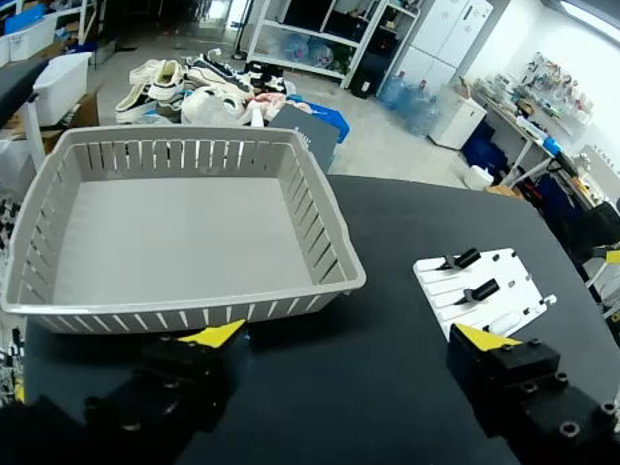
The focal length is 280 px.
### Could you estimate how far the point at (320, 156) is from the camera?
0.732 m

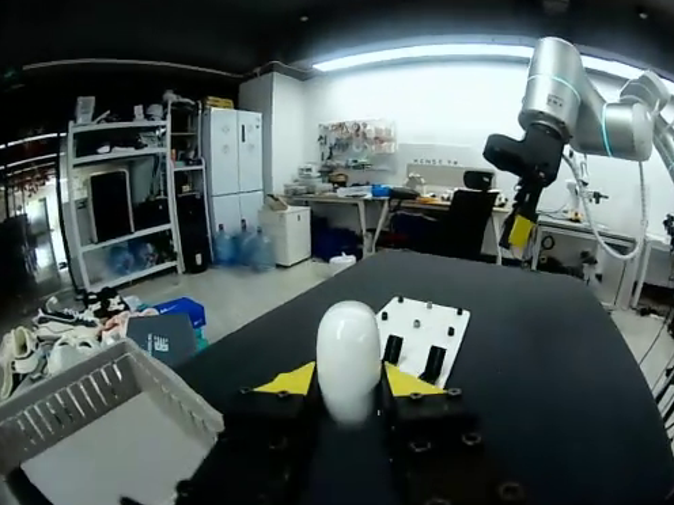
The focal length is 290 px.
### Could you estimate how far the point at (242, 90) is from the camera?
3.664 m

